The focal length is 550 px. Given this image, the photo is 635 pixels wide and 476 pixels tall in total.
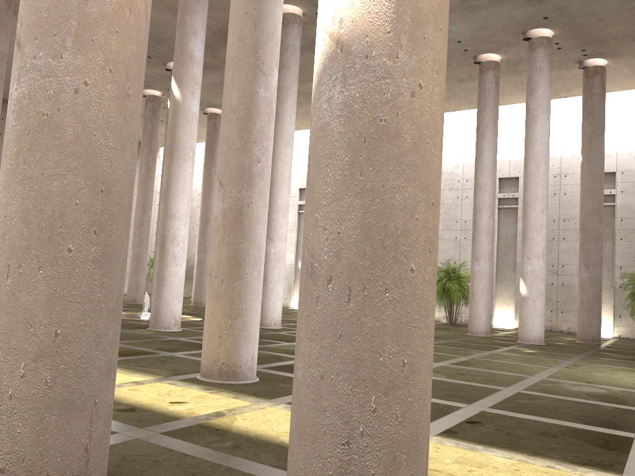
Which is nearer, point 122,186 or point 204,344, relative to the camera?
point 122,186

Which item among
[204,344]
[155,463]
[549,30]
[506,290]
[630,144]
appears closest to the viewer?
[155,463]

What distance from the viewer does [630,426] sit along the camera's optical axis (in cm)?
648

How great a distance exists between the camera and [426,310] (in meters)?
2.98

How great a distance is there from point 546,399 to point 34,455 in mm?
6910

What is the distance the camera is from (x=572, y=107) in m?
26.0

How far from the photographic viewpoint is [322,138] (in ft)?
10.1

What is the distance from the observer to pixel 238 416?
5.70 metres

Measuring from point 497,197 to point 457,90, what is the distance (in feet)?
19.6

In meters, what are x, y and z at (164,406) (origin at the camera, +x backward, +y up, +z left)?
(-5.92, -1.82, 1.65)

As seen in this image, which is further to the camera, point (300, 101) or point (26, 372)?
point (300, 101)

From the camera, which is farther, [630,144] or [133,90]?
[630,144]

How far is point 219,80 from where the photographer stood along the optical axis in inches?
991

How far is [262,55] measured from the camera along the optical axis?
799 centimetres

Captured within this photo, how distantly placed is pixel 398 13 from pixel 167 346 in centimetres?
949

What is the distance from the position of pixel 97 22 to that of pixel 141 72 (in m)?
0.41

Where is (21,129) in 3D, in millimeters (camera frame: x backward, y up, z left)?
(-3255, 641, 1753)

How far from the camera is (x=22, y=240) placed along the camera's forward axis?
317 centimetres

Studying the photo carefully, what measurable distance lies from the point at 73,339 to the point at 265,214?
16.2 feet

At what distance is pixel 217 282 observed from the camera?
7.70m

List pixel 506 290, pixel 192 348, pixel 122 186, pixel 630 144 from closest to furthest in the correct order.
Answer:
1. pixel 122 186
2. pixel 192 348
3. pixel 630 144
4. pixel 506 290

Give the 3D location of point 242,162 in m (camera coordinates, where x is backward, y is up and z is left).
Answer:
(-7.80, 1.08, 1.07)

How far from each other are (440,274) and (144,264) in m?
14.3
